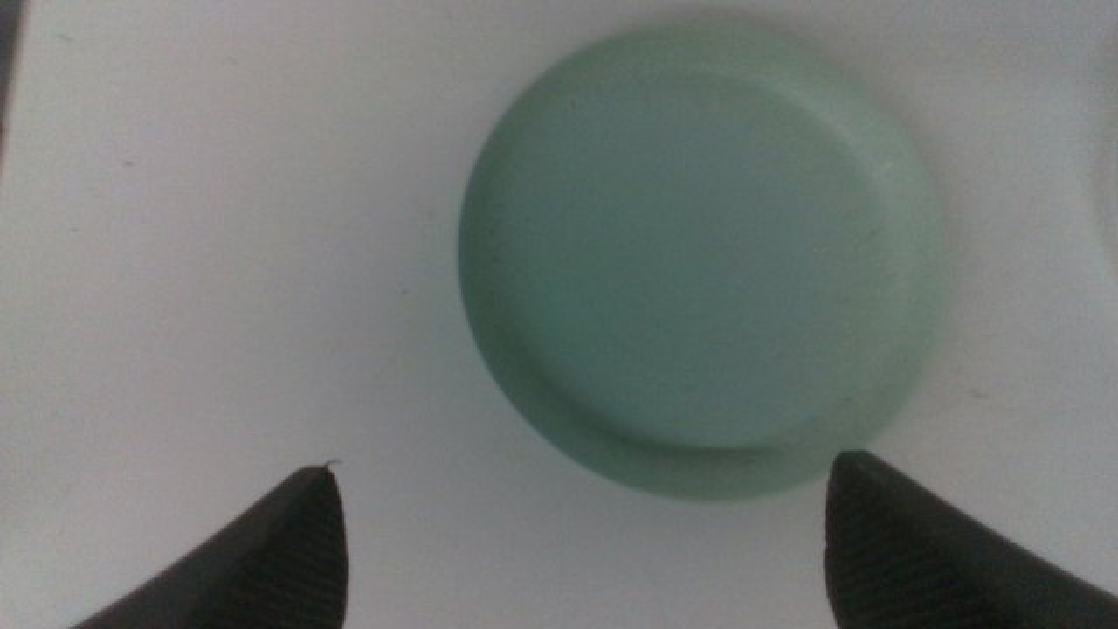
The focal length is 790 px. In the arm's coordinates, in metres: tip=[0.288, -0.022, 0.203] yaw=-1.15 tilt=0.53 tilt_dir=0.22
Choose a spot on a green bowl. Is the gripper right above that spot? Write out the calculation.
Green bowl: pixel (701, 245)
Going straight down, the gripper lands at: (518, 472)
Gap right in the picture: about 0.078 m
Gap up in the picture: about 0.090 m
Picture right, in the arm's axes = (cos(yaw), sin(yaw)) = (cos(-1.15), sin(-1.15)) = (0.408, -0.913)
Picture up, in the arm's axes = (-sin(yaw), cos(yaw)) = (0.913, 0.408)
Move = gap right * picture right + gap up * picture up = 0.078 * (0.408, -0.913) + 0.090 * (0.913, 0.408) = (0.114, -0.034) m
Target = tip + move = (0.288, -0.022) + (0.114, -0.034) = (0.402, -0.056) m
Length of the move = sqrt(0.114^2 + (-0.034)^2) = 0.119 m
Lined up (within 0.02 m)? 0.119 >= 0.02, so no
